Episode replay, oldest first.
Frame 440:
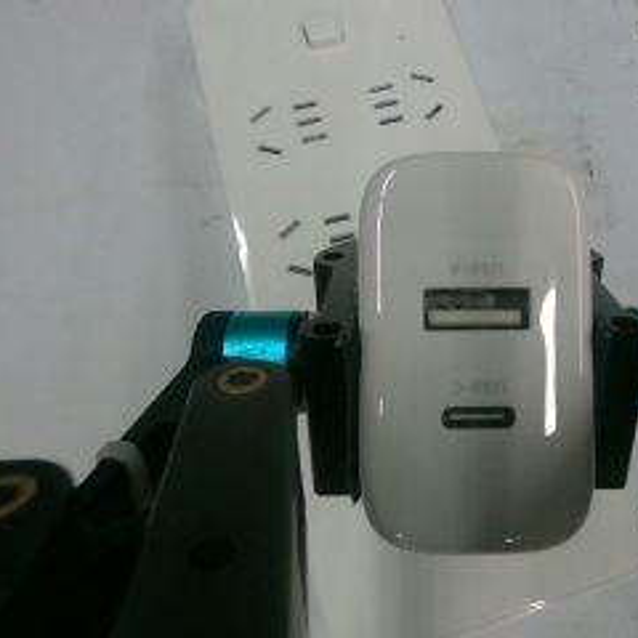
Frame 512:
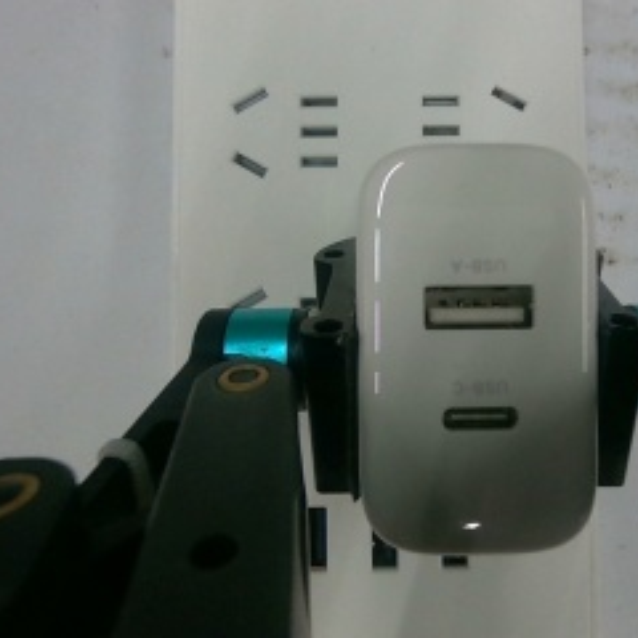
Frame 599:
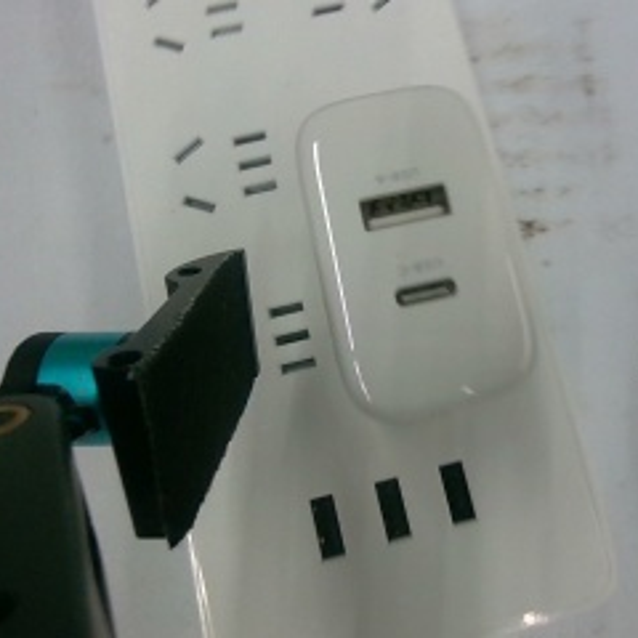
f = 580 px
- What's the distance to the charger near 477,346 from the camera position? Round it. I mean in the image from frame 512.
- Estimated at 9 centimeters.
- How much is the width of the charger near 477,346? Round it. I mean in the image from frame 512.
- Just about 4 centimeters.
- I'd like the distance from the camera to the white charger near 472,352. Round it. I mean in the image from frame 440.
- Somewhere near 9 centimeters.
